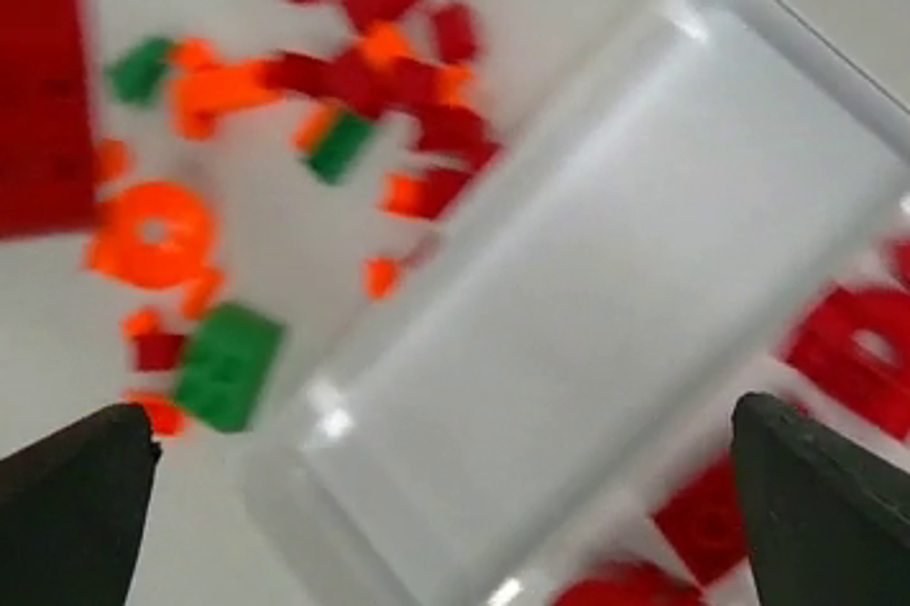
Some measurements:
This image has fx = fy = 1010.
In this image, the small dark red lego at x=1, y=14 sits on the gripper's left.
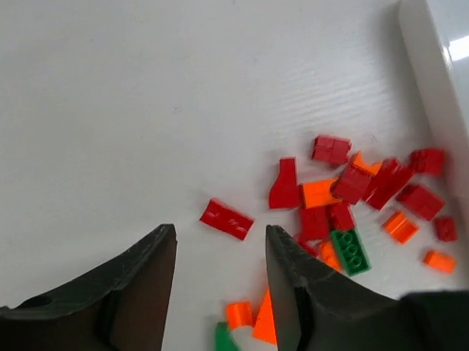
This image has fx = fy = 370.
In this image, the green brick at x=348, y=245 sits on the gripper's right.
